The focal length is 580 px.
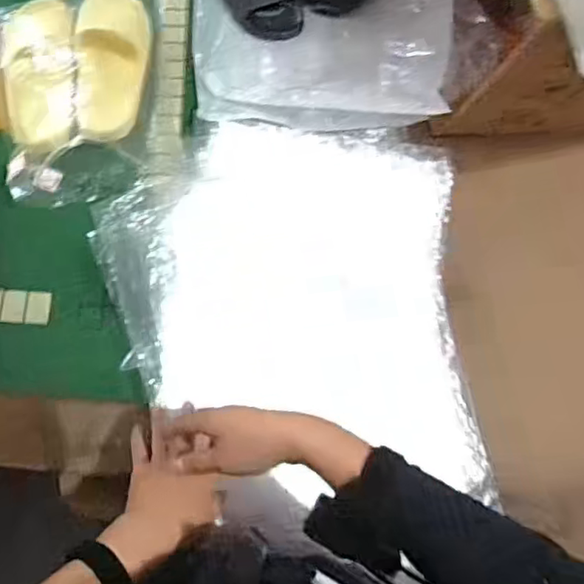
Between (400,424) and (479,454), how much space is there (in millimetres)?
78

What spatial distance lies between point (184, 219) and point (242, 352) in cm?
16.9

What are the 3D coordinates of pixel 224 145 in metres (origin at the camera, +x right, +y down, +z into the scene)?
(-0.089, -0.189, 0.726)

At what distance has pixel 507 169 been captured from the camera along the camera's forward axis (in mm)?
918

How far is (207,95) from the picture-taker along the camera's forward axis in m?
0.759

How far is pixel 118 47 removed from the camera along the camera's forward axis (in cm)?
71.7

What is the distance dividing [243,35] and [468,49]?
0.301 m

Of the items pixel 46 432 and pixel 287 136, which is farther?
pixel 287 136

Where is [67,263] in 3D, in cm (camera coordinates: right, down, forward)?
(-27.5, -3.4, 66.6)

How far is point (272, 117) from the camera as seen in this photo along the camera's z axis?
2.475ft

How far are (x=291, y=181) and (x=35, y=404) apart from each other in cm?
40.8

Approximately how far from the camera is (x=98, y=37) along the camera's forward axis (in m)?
0.706

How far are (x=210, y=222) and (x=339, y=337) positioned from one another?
0.201 metres

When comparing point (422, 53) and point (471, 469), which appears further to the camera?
point (422, 53)

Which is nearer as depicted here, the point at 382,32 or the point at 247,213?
the point at 247,213

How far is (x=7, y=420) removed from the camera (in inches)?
24.98

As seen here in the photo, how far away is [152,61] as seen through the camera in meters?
0.762

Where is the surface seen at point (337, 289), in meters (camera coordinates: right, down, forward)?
(0.046, -0.006, 0.724)

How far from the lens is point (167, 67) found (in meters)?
0.764

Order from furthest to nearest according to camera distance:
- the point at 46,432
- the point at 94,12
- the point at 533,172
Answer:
1. the point at 533,172
2. the point at 94,12
3. the point at 46,432

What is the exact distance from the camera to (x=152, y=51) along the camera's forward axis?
76.4cm

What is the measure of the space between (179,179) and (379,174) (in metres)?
0.244

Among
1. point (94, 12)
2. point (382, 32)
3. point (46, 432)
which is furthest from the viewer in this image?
point (382, 32)
